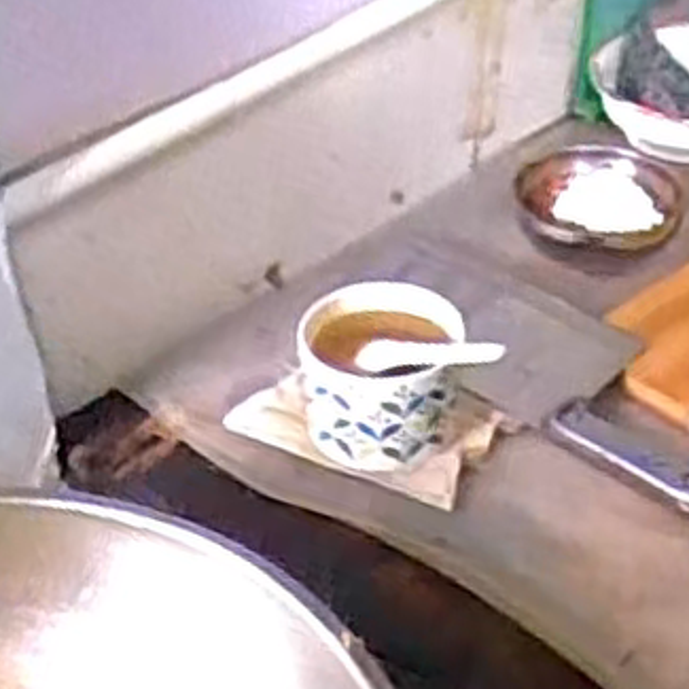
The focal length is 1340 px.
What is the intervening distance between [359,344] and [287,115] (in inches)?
6.93

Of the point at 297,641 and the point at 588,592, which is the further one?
the point at 588,592

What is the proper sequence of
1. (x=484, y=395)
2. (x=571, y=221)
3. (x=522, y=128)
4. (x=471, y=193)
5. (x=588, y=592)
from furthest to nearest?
1. (x=522, y=128)
2. (x=471, y=193)
3. (x=571, y=221)
4. (x=484, y=395)
5. (x=588, y=592)

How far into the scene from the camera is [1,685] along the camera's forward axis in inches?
22.45

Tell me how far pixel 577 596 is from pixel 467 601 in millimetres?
56

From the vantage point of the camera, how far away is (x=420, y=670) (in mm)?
630

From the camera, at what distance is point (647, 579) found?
0.666 meters

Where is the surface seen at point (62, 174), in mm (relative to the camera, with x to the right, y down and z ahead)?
(-149, -89, 712)

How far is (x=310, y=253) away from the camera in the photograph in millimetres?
924

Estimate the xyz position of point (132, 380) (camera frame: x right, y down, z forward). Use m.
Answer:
(-0.129, 0.022, 0.819)

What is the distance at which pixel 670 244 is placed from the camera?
0.862 m

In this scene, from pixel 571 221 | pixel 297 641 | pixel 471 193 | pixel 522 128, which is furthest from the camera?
pixel 522 128

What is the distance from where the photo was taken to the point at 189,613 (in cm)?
54.5

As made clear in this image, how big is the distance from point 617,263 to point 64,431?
362 mm

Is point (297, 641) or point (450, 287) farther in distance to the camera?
point (450, 287)

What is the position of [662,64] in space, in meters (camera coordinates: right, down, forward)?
(0.241, -0.211, 1.007)

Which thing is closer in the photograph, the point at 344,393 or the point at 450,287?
the point at 344,393

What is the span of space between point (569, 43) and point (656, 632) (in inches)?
20.47

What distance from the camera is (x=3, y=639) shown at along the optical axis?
1.874ft

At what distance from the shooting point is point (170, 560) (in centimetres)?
54.8

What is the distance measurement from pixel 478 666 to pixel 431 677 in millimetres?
23

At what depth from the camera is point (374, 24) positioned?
832mm
